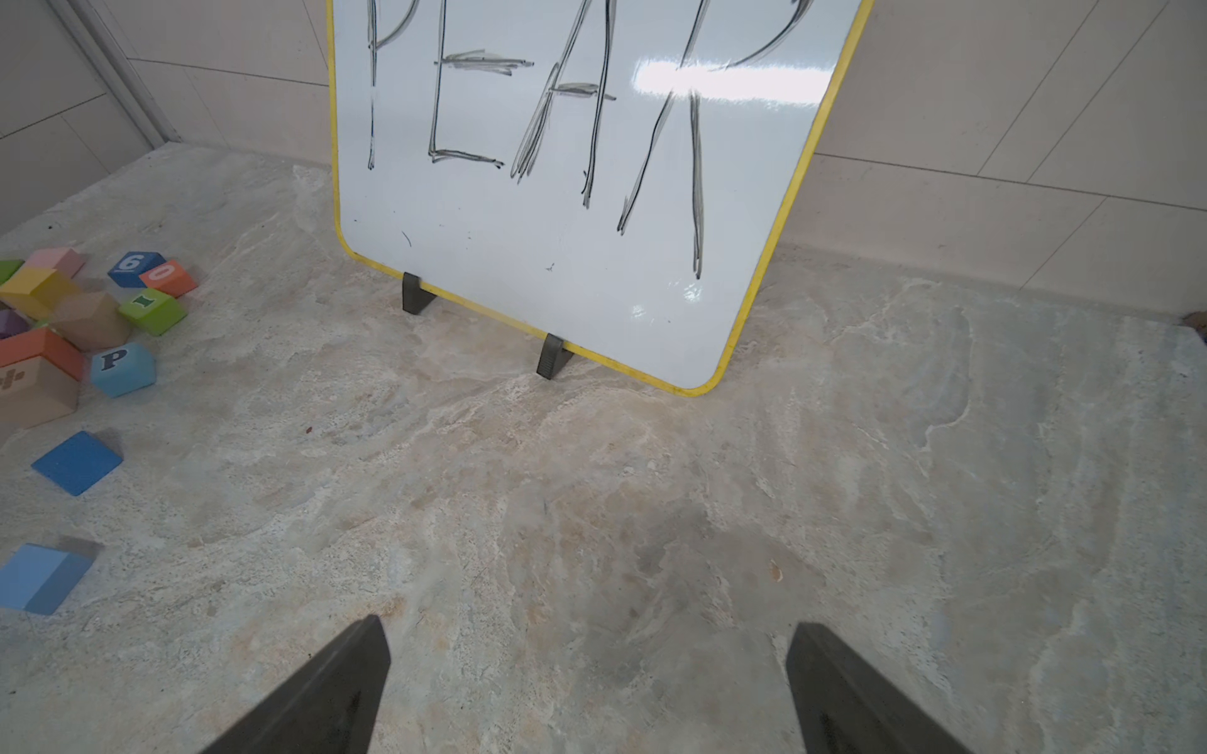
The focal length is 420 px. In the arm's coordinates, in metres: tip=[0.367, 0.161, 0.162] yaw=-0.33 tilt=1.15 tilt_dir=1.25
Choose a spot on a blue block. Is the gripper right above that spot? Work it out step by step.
Blue block: pixel (82, 459)
Going straight down, the gripper lands at: (590, 716)
Error right in the picture ≈ -0.337 m
Error up in the picture ≈ 0.128 m
Picture right, in the arm's axes = (cos(yaw), sin(yaw)) = (cos(-0.33), sin(-0.33)) = (0.946, -0.324)
Picture up, in the arm's axes = (-sin(yaw), cos(yaw)) = (0.324, 0.946)
Move = error right × picture right + error up × picture up = -0.337 × (0.946, -0.324) + 0.128 × (0.324, 0.946) = (-0.277, 0.230) m
Target = tip + move = (0.367, 0.161) + (-0.277, 0.230) = (0.090, 0.391) m
Length of the move = √((-0.277)² + 0.230²) = 0.360 m
Lined up (within 0.02 m)? 0.360 ≥ 0.02, so no
